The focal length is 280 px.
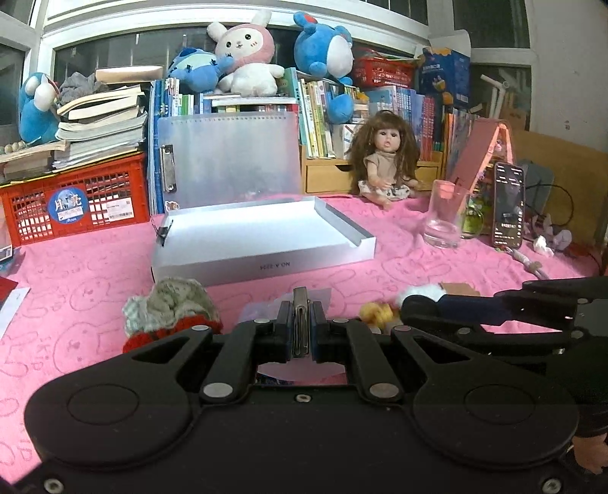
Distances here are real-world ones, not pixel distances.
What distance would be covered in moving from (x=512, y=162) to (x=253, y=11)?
2.563 ft

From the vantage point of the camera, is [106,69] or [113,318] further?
[106,69]

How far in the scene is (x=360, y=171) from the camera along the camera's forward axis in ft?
2.288

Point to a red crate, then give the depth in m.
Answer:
(80, 205), 0.457 m

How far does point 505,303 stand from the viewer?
0.488 ft

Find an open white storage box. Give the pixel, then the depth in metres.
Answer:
(262, 243), 0.435 metres

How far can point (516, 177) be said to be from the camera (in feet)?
1.410

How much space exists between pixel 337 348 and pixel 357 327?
0.010 metres

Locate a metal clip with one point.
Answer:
(300, 323)

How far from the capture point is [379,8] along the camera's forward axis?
2.378 ft

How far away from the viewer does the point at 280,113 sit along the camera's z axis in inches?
23.69

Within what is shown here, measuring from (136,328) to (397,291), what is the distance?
0.286 m

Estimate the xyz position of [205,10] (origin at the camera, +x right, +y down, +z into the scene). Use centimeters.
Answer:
(-27.5, -64.8, 56.8)

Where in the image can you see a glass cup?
(446, 219)

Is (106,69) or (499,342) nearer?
(499,342)

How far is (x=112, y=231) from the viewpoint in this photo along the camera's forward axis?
1.564ft

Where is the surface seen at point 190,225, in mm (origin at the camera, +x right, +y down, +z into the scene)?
(-203, -25, 488)

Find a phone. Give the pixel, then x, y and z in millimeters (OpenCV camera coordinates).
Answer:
(507, 205), at (392, -65, 438)

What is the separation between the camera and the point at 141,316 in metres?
0.217

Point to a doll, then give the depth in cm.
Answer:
(384, 163), 66.3 cm

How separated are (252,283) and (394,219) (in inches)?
14.06

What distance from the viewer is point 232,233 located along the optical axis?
0.465 m

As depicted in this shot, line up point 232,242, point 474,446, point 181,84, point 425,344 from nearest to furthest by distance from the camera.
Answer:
point 474,446
point 425,344
point 232,242
point 181,84
